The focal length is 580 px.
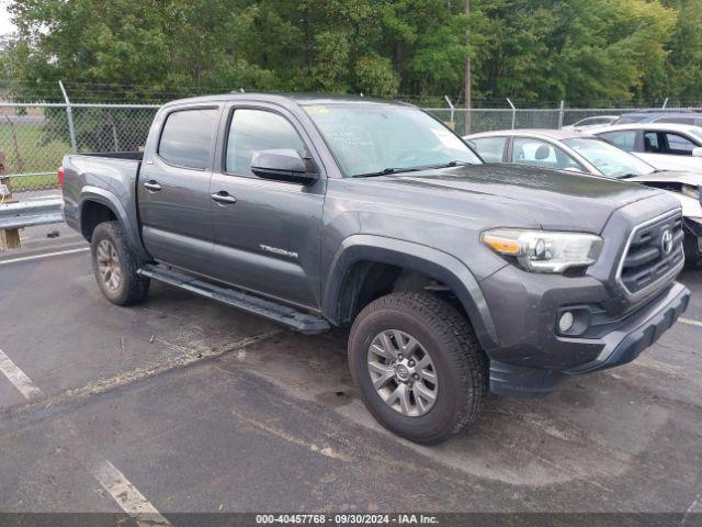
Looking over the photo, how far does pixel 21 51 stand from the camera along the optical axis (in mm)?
16578

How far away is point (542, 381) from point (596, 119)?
20.9m

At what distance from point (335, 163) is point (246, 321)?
2.16 m

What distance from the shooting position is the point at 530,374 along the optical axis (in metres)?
2.88

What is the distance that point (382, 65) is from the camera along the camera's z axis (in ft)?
76.5

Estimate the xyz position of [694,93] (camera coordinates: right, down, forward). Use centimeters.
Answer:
(2509, -1236, 4262)

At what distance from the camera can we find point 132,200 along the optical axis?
5.07m

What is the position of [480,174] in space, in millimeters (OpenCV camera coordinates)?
(840, -577, 3773)

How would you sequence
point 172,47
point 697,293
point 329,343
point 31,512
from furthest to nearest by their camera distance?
point 172,47 → point 697,293 → point 329,343 → point 31,512

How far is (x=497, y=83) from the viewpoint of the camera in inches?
1217

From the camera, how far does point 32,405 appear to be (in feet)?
12.3

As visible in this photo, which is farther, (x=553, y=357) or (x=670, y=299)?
(x=670, y=299)

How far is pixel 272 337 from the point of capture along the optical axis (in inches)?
191

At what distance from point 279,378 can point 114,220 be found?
274 cm

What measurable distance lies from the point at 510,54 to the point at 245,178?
29.6 meters

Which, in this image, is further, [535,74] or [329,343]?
[535,74]

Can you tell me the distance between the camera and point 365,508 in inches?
108

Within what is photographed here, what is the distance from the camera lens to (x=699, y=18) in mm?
40750

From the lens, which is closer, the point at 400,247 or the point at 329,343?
the point at 400,247

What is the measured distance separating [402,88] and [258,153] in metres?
25.4

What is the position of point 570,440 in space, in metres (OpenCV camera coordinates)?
(1.24, 1.00, 3.30)

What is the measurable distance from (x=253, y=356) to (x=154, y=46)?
15002 mm

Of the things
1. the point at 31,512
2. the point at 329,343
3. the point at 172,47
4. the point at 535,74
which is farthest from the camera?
the point at 535,74
